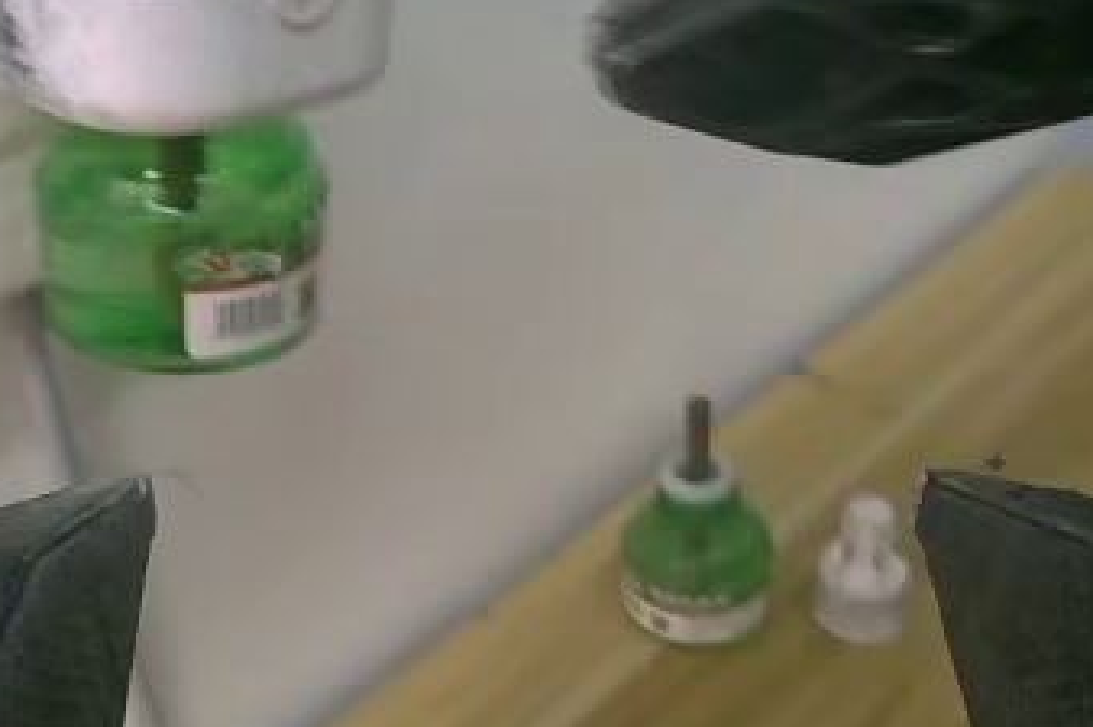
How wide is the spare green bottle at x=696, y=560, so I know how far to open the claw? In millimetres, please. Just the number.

41

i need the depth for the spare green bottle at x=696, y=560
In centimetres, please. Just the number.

36.9

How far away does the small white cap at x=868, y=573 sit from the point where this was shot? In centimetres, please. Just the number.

36.7

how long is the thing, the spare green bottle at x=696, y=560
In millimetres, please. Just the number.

72

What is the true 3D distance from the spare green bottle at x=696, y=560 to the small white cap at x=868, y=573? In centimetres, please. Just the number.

4.9

